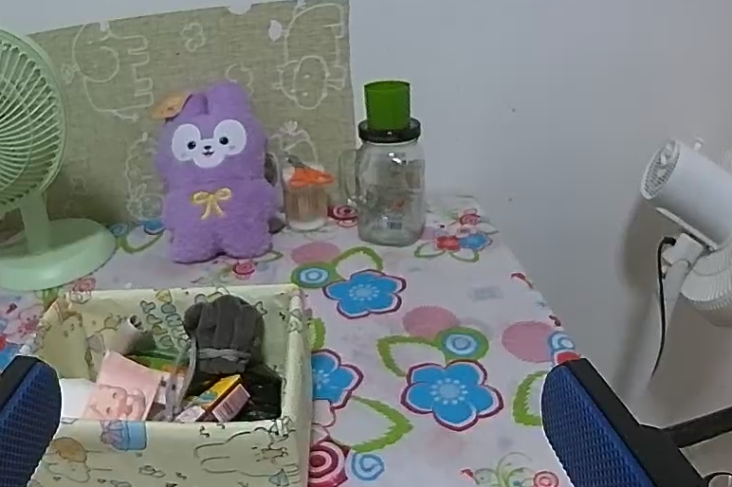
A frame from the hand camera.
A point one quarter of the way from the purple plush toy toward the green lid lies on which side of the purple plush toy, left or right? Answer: right
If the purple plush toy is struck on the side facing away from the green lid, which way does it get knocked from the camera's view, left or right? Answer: right
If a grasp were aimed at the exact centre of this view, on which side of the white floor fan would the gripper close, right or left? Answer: left
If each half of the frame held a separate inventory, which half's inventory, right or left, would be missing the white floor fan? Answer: left
